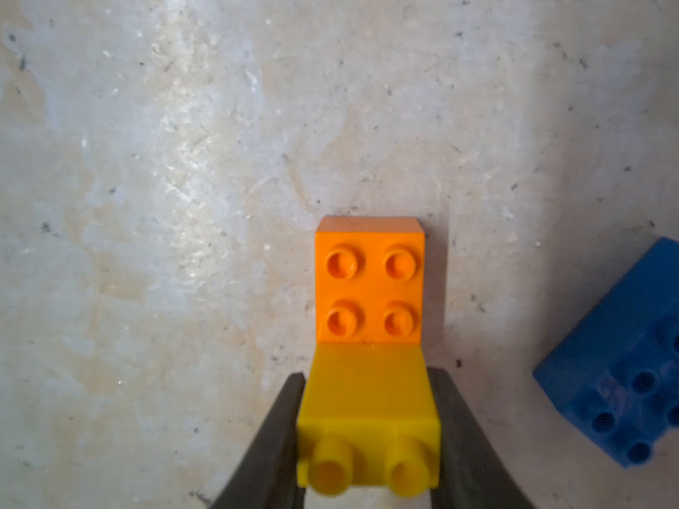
- If this photo were rotated 90 degrees clockwise, would the blue brick at pixel 659,345 end up nearer the bottom or top?
- Bottom.
- If this image were rotated a full 360 degrees, on which side of the blue brick at pixel 659,345 would the orange brick at pixel 368,250 be, right or left?
- Left.
